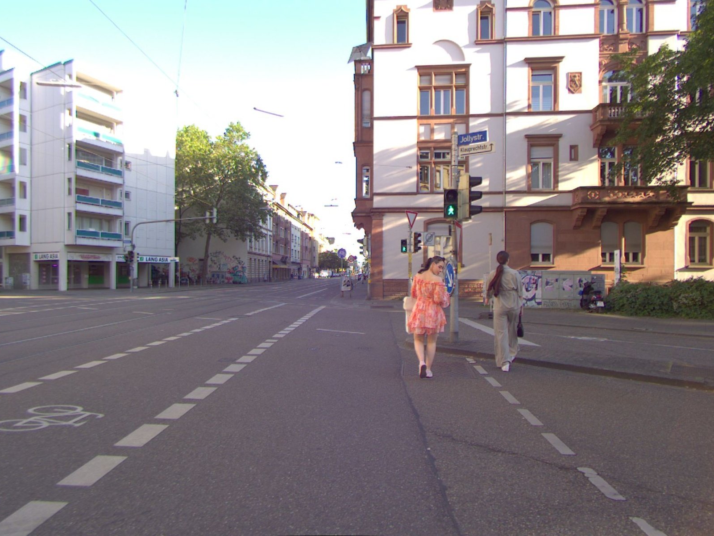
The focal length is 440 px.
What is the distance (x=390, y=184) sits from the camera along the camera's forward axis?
24420mm

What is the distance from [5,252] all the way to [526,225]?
144ft

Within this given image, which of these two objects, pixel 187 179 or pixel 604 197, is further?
pixel 187 179

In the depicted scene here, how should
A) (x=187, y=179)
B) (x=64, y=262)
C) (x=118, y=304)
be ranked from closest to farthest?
(x=118, y=304) → (x=64, y=262) → (x=187, y=179)

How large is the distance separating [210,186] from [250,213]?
6490mm

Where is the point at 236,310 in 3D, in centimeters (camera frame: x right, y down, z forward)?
(-418, 142, 1499)

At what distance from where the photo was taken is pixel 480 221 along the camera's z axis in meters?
24.3

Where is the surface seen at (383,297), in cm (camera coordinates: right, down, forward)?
(138, 150, 2320)

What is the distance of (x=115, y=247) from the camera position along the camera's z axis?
131ft

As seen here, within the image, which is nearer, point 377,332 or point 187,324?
point 377,332

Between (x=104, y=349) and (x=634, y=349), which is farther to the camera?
(x=634, y=349)

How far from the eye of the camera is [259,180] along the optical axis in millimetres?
59156

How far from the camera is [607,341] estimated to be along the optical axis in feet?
32.9

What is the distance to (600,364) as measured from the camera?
22.0 ft

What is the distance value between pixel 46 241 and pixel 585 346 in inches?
1618

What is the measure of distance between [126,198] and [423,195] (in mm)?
30673

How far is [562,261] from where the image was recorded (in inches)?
944

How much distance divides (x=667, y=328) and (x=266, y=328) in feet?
37.5

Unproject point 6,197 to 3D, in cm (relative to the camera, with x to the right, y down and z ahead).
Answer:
(-3034, -585, 3645)

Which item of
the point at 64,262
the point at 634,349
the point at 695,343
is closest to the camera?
the point at 634,349

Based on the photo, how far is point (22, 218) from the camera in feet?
130

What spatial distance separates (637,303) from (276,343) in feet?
48.3

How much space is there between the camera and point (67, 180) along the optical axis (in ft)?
118
